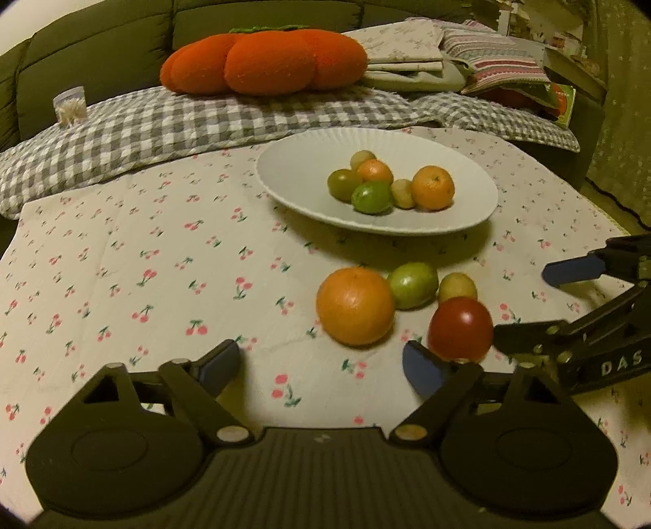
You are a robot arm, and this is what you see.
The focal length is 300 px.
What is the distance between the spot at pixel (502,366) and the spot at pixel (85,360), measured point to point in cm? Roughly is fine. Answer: 25
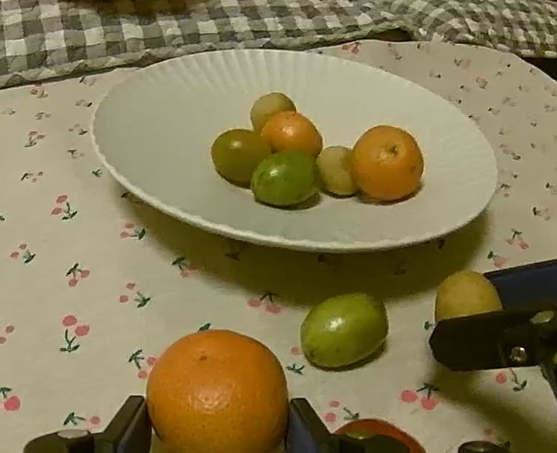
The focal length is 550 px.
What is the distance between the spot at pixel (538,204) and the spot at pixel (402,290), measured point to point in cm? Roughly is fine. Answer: 14
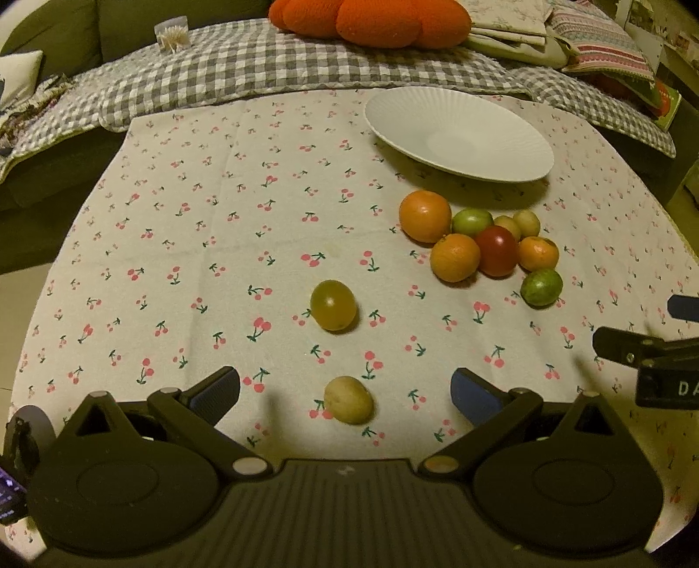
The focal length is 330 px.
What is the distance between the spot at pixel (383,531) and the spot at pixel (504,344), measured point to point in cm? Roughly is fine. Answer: 19
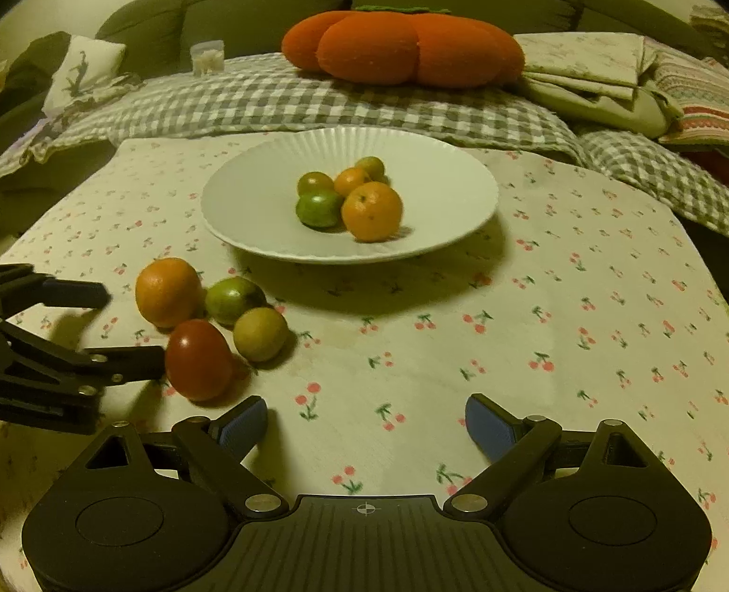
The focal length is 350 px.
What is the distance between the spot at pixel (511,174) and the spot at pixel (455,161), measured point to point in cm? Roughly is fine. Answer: 10
